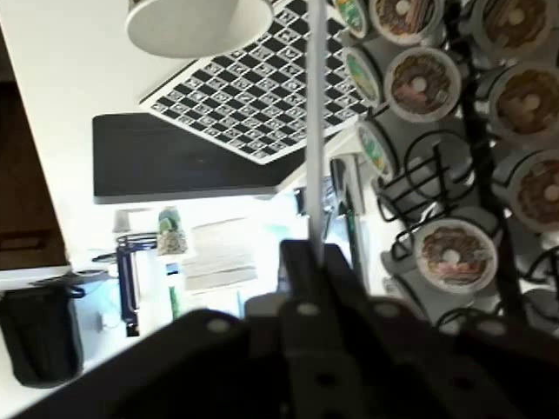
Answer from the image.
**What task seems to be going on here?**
Possibly handling coffee pods or a cup

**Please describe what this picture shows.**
A dark gripper reaches over a cluttered white surface with a black and white patterned board, a white cup, a flat black panel and a wire rack full of coffee pods.

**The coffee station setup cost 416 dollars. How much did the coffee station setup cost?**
The coffee station setup cost 416 dollars.

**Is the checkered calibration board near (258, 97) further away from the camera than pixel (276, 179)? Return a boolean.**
false

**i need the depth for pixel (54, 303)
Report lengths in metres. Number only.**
3.03

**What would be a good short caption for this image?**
Gripper beside a coffee pod rack

